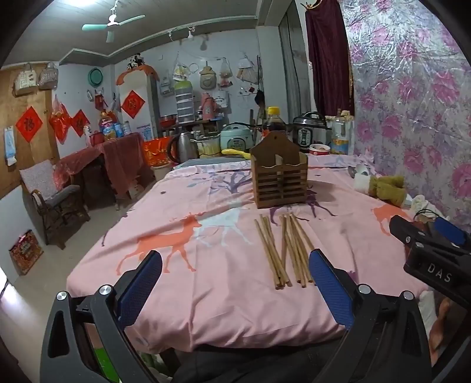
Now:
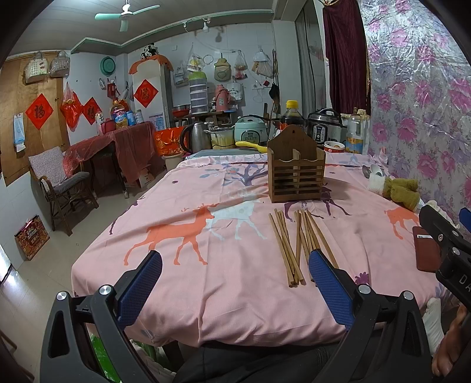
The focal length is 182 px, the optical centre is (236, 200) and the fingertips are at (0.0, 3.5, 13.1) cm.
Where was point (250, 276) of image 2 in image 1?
[237, 281]
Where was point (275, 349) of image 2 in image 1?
[265, 350]
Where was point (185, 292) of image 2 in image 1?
[175, 298]
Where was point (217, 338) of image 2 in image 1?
[208, 341]
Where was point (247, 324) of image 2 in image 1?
[236, 326]
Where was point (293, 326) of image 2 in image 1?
[281, 327]
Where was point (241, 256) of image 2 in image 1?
[228, 262]
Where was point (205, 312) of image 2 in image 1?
[194, 316]
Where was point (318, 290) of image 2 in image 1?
[314, 290]
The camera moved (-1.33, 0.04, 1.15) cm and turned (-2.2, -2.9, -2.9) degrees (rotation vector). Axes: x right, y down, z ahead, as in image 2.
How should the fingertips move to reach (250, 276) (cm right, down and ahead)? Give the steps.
Same point in image 1: (237, 281)
Lens distortion: small
Without the rotation = (237, 281) rotated by (2.2, 2.9, 2.9) degrees = (242, 273)
Disparity in x = 242 − 250 = -8 px, too small to triangulate
Depth ≈ 27.4 cm
Right of the camera ≈ 2.3 cm
Down from the camera ≈ 12.3 cm
Offset = (right, down, depth) − fingertips = (2.3, 12.3, 27.4) − (0.0, 3.5, 13.1) = (2.3, 8.8, 14.3) cm
If I closed now, would that point be between the fingertips? no
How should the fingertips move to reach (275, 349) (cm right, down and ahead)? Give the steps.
Same point in image 1: (265, 350)
Lens distortion: too large to triangulate
Depth ≈ 18.9 cm
Right of the camera ≈ 5.6 cm
Down from the camera ≈ 21.2 cm
Offset = (right, down, depth) − fingertips = (5.6, 21.2, 18.9) − (0.0, 3.5, 13.1) = (5.6, 17.7, 5.8) cm
If I closed now, would that point be between the fingertips? no
